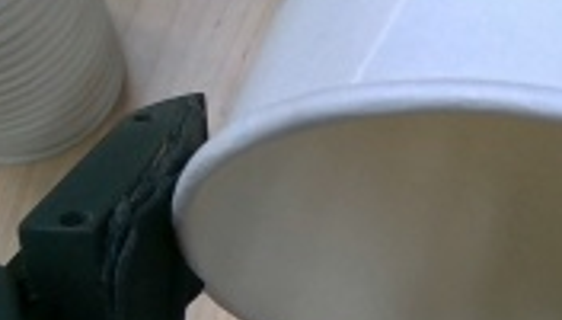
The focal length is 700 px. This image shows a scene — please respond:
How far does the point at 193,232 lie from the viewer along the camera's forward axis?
0.259 ft

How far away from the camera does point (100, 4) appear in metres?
0.23

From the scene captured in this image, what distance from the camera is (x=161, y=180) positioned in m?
0.08

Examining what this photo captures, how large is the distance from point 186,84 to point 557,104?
0.739ft

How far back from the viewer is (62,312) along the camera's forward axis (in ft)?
0.24

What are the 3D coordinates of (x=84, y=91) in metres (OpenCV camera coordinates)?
(-0.064, -0.023, 0.240)

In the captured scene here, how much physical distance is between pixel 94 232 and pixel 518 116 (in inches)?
1.61

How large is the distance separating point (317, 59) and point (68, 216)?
0.097 feet

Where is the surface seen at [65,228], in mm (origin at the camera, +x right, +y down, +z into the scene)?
(-20, 6, 69)

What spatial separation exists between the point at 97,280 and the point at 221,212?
0.01 metres

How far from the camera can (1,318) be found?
2.57 inches

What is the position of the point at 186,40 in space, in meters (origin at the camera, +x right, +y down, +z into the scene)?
(-0.035, -0.046, 0.274)

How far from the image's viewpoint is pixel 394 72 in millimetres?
55

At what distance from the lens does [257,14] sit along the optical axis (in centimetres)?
27.9

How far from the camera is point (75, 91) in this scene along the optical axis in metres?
0.24

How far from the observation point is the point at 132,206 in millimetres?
76

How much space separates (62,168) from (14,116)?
0.03 m
